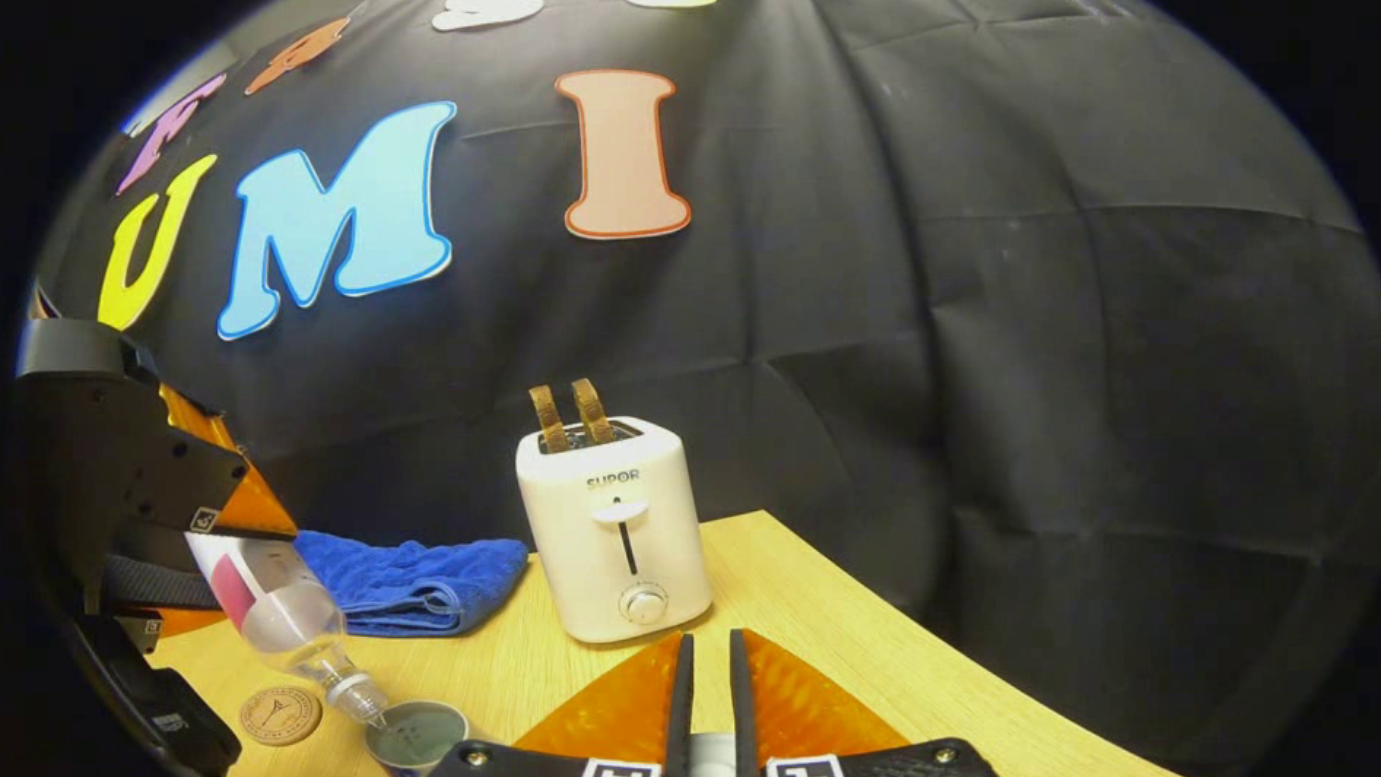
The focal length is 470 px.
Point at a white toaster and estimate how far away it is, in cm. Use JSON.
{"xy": [616, 542], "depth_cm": 31.4}
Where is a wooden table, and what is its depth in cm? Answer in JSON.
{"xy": [879, 688], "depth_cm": 23.3}
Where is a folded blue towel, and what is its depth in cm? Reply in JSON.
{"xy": [412, 583], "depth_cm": 37.9}
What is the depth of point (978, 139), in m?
0.361
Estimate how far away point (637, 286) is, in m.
0.542
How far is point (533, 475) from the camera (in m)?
0.304
